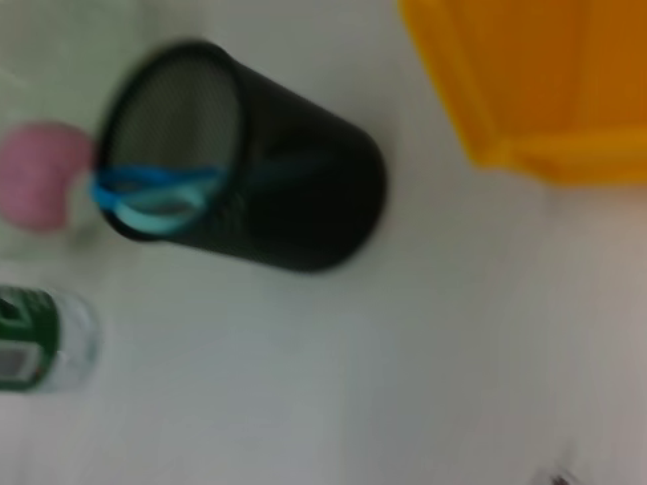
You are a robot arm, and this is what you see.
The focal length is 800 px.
nearer the camera, the surface at (105, 437) or the surface at (164, 178) - The surface at (164, 178)
viewer distance to the surface at (320, 405) - 0.364 meters
estimated 3D distance, the surface at (517, 350) to the surface at (105, 437) - 0.240 meters
the surface at (138, 0) depth from viewpoint - 0.455 meters
